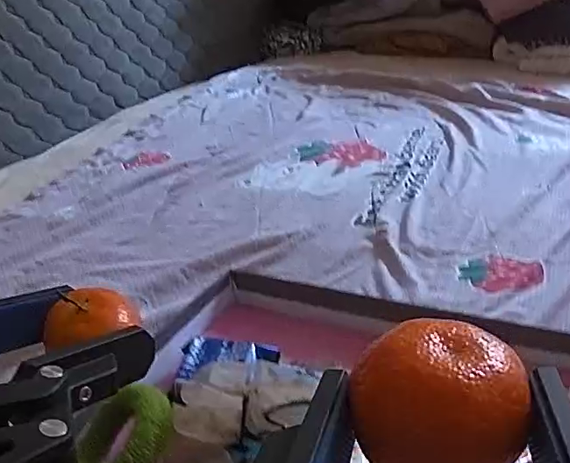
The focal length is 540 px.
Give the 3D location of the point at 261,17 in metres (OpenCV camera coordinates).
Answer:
(-0.087, -0.566, 1.375)

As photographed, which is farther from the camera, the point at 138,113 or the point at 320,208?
the point at 138,113

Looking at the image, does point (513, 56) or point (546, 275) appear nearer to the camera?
point (546, 275)

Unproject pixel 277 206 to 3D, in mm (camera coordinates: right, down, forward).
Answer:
(-8, -26, 568)

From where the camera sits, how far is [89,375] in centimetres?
15.2

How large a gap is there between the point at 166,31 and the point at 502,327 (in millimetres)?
1020

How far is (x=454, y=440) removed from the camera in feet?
0.305

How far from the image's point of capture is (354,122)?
76.8cm

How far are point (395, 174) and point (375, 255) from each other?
16.2 cm

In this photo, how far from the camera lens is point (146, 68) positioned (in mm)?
1084

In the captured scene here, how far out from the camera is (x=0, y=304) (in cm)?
17.7

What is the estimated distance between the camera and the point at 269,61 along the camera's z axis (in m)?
1.298

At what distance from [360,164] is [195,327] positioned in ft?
1.055

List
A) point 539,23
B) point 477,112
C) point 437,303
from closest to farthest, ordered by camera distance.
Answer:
point 437,303, point 477,112, point 539,23

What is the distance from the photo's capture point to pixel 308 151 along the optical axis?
27.03 inches

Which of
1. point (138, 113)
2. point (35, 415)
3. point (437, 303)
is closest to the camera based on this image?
point (35, 415)

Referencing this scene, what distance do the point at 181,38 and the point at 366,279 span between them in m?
0.913

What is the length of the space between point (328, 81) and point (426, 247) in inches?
22.88

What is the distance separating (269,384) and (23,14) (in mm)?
836

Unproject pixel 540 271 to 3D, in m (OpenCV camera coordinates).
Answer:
(0.216, 0.034, 0.421)

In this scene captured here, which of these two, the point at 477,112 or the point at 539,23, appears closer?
the point at 477,112

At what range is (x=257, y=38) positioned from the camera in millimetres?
1367

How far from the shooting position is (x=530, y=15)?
103.4cm
